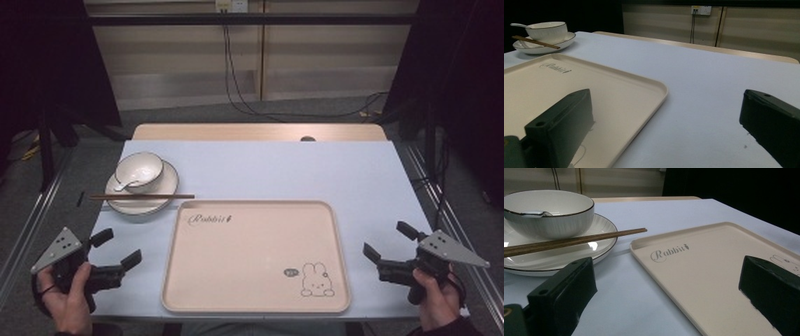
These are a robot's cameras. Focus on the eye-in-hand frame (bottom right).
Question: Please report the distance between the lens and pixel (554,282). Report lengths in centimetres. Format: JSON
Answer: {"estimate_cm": 6.3}

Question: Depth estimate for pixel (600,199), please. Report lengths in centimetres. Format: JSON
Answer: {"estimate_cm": 52.3}

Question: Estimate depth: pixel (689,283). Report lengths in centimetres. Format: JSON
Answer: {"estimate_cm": 23.7}

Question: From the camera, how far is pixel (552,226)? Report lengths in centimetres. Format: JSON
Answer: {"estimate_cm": 19.0}

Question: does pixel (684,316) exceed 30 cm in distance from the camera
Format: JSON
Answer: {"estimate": false}

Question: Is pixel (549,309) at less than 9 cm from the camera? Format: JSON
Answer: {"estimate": true}

